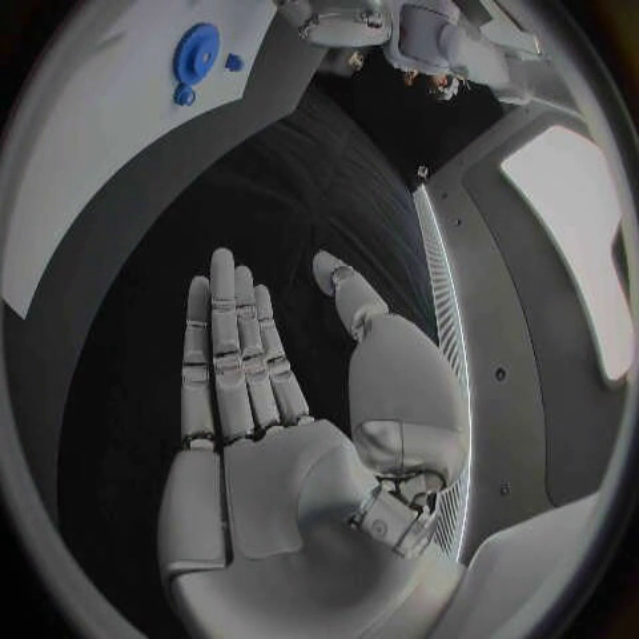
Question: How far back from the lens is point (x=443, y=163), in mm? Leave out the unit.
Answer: 2206

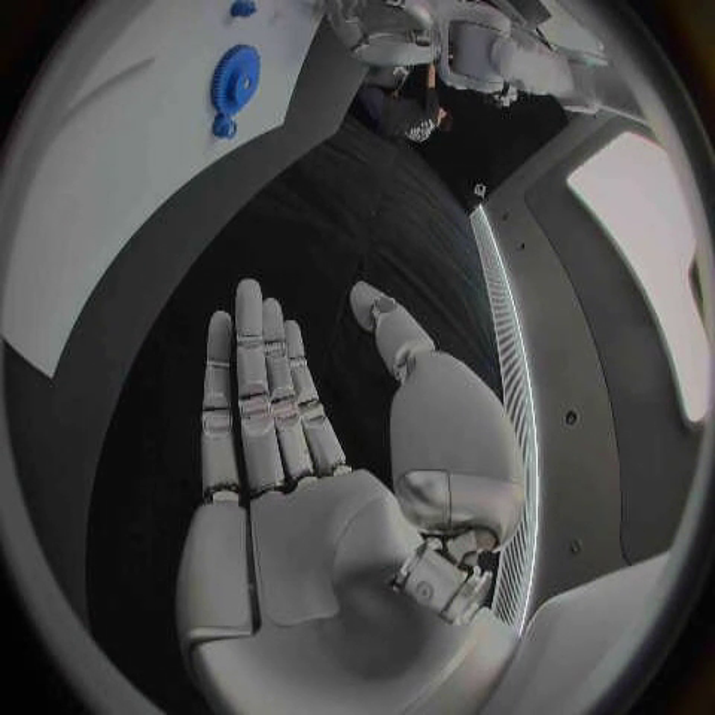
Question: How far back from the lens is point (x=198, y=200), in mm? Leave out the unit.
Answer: 174

